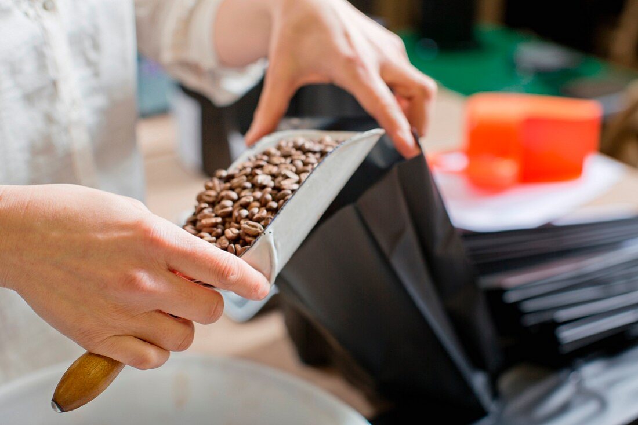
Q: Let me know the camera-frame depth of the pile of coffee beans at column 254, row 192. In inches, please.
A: 28.6
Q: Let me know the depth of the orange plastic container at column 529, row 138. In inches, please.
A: 51.2
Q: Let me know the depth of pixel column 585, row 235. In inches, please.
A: 39.2
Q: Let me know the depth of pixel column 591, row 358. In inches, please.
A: 36.1
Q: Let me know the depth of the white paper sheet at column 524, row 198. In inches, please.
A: 50.5
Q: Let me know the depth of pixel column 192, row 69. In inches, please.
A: 41.1
